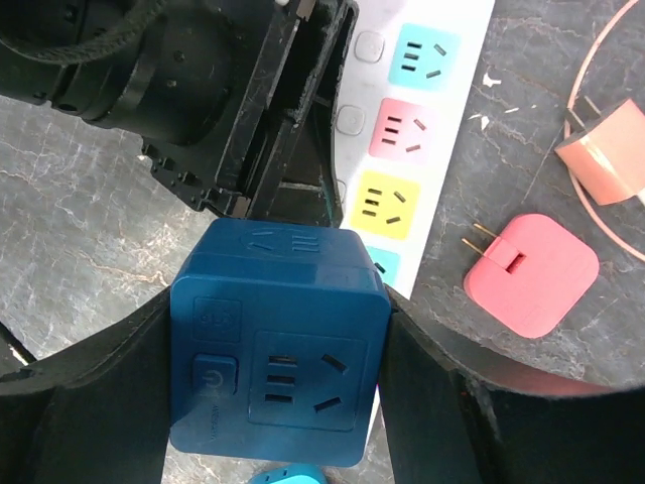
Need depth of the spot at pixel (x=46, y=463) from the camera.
around 5.8 centimetres
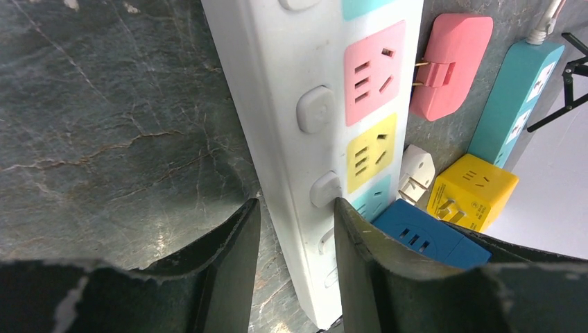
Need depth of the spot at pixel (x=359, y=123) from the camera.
around 12.6 centimetres
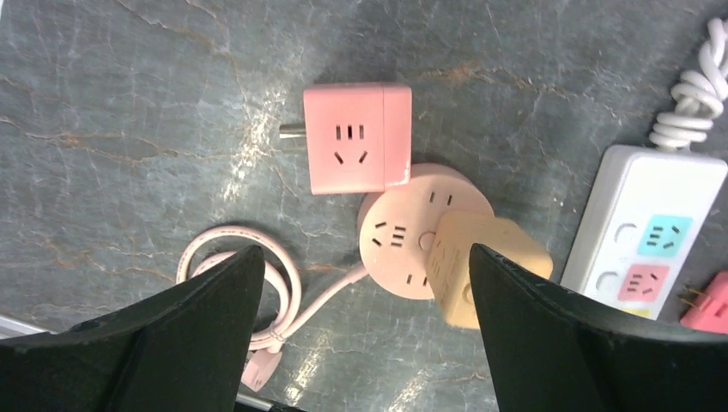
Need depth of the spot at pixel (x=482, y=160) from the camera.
around 27.8 centimetres
